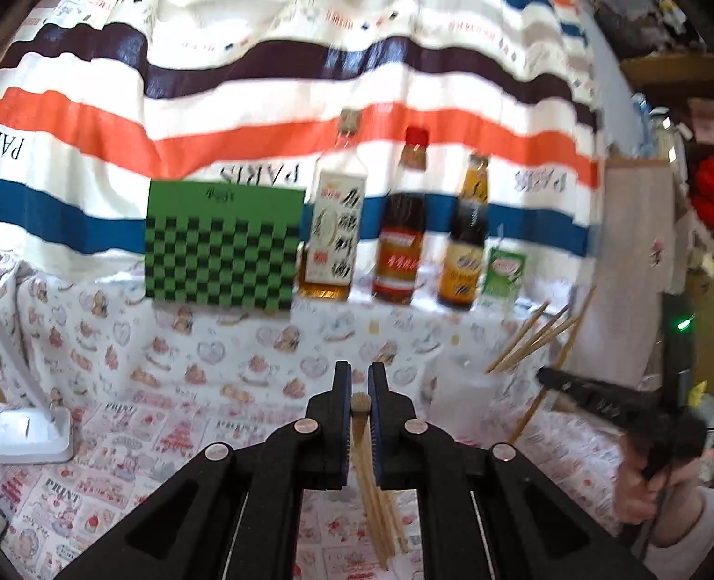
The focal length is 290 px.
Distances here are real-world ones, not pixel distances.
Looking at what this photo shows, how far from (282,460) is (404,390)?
0.369 meters

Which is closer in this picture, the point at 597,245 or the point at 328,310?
the point at 328,310

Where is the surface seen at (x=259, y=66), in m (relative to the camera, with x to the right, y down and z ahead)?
(-0.121, -0.282, 0.265)

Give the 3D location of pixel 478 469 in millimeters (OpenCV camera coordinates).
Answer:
(32, 47, 60)

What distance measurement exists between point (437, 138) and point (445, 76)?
0.372ft

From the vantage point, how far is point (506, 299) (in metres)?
0.434

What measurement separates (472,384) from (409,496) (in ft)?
0.486

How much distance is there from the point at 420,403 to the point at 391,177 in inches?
13.26

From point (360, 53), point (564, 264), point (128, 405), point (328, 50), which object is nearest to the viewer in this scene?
point (128, 405)

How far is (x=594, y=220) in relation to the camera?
394mm

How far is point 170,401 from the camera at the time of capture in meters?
0.299

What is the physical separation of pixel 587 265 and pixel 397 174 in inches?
15.65

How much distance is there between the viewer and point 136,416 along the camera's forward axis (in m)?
0.249

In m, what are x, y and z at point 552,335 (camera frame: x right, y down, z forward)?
(0.222, 0.051, 0.269)

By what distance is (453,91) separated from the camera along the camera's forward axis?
13.80 inches

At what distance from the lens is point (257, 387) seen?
341 millimetres

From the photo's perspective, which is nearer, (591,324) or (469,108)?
(469,108)

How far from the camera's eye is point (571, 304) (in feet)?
1.510

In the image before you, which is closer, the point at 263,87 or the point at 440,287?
the point at 263,87

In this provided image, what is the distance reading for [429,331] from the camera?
387mm

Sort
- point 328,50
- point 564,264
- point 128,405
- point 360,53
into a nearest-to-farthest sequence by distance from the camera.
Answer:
point 128,405 < point 328,50 < point 360,53 < point 564,264

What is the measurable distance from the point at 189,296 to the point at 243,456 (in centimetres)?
26.0

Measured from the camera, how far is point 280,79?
292 millimetres
